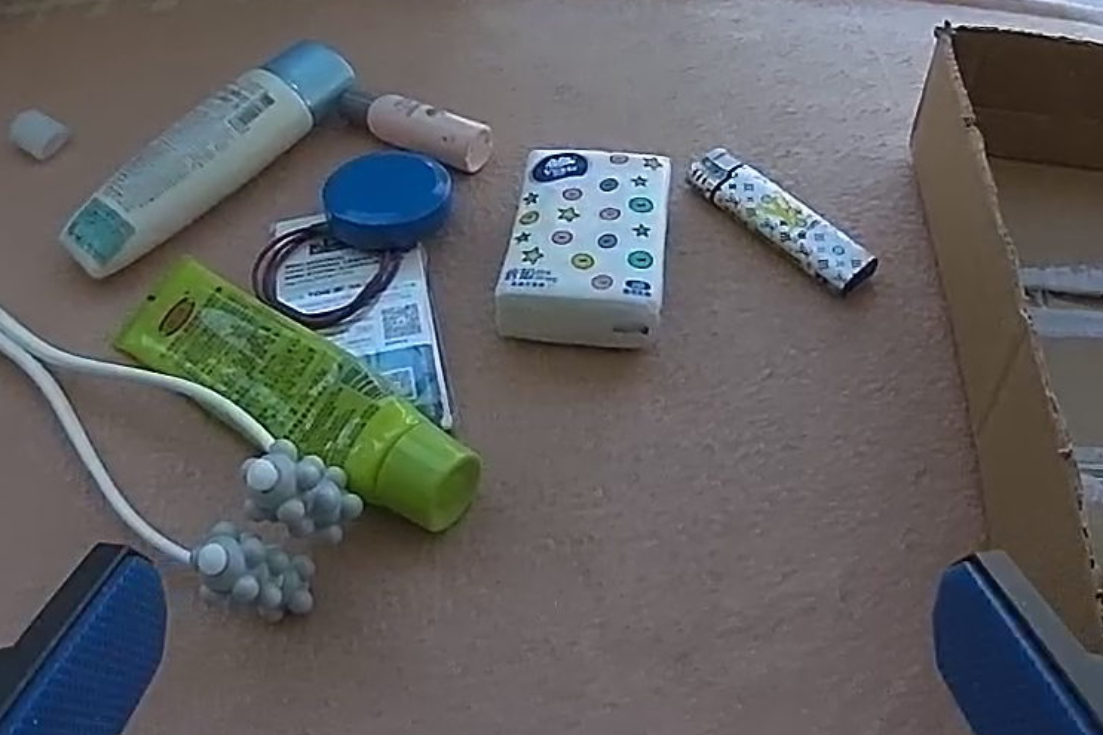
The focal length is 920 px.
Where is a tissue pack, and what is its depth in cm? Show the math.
Position in the image: (588, 248)
Endpoints: (508, 242), (666, 253)
Span in the image = √((666 - 508)² + (253 - 242)²) = 158 px
Actual span ≈ 5.4 cm
Distance from the camera = focal length × actual span / span in the image = 920 × 5.4 / 158 = 31.4 cm
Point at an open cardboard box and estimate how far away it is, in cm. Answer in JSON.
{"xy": [989, 300], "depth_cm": 26.9}
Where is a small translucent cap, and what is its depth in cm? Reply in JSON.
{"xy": [36, 132], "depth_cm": 40.0}
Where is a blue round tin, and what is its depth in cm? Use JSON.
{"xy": [385, 199], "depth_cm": 34.1}
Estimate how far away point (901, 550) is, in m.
0.26
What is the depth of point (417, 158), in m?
0.36
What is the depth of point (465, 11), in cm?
46.1
